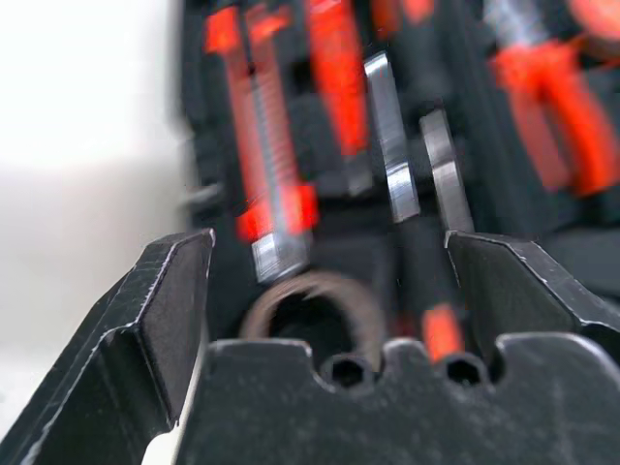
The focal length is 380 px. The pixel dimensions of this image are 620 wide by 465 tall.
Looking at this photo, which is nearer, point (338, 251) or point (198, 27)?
point (338, 251)

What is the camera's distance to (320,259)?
0.137 metres

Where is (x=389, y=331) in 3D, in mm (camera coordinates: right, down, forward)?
(26, 32, 120)

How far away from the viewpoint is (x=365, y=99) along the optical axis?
0.159 m

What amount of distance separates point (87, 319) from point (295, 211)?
92mm

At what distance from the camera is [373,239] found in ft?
0.470

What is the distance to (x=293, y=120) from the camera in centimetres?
15.5

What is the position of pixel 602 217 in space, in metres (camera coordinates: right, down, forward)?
(0.123, -0.006, 0.158)

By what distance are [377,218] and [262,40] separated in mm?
93

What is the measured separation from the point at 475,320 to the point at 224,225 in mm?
91

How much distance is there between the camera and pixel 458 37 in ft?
0.549

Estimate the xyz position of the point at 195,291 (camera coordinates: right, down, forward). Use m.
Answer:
(-0.025, 0.014, 0.087)

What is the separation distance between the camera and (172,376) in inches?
2.73

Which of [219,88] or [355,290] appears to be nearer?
[355,290]

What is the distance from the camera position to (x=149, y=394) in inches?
2.52

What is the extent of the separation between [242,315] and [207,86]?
0.310ft

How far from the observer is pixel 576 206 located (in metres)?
0.159

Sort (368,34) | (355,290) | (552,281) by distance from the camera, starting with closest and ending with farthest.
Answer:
(552,281), (355,290), (368,34)

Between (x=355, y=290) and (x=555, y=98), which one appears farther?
(x=555, y=98)

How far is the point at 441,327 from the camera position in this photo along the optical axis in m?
0.115

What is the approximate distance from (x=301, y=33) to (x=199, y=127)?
6.2 centimetres

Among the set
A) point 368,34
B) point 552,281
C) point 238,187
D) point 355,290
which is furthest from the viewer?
point 368,34

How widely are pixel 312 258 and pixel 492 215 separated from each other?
0.072m
